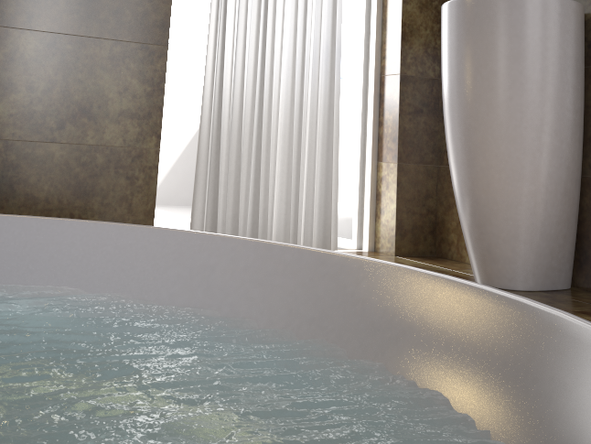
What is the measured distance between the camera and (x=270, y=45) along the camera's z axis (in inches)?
112

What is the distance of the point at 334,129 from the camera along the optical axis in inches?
120

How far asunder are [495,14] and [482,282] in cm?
84

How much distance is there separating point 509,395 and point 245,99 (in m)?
1.98

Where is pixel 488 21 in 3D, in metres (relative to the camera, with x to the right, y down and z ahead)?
(0.61, -0.61, 2.44)

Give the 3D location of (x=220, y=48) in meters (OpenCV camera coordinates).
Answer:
(-0.26, -0.59, 2.74)

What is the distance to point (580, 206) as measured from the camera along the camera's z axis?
2708mm

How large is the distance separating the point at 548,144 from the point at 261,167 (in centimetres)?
98

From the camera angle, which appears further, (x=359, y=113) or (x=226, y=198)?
(x=359, y=113)

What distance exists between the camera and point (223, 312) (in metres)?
1.48

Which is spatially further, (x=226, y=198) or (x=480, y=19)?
(x=226, y=198)

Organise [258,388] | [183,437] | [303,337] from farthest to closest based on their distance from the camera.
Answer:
[303,337] → [258,388] → [183,437]

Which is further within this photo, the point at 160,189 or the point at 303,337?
the point at 160,189

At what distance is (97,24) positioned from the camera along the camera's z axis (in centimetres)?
257

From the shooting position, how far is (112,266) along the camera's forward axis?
1.60m

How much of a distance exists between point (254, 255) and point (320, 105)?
158cm

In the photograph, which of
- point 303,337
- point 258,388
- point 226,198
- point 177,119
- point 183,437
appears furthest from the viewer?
point 177,119

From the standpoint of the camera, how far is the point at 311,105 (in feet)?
9.71

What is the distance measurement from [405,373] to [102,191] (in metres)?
1.70

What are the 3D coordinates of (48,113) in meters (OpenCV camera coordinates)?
(-0.80, -0.34, 2.53)

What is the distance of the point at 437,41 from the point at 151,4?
1264 mm

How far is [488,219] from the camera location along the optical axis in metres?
2.55

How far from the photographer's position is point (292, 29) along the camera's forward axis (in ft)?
9.45
